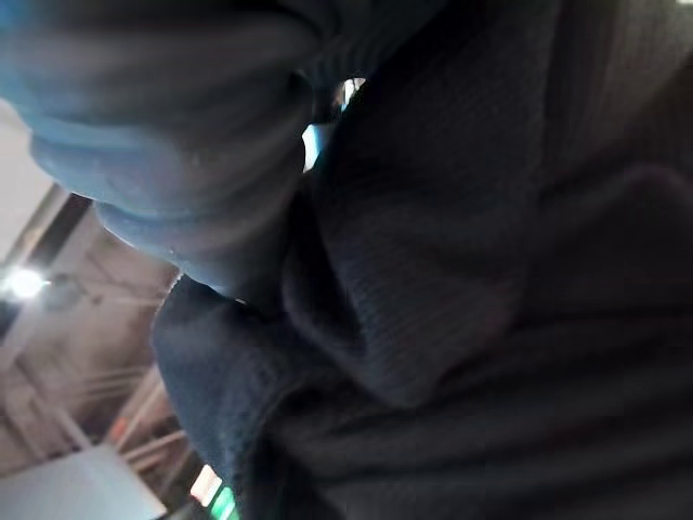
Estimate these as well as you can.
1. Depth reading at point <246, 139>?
Approximately 6.3 cm.
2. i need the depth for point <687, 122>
Looks like 6.3 cm.
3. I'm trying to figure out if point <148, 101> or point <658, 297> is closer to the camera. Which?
Point <148, 101> is the nearer one.
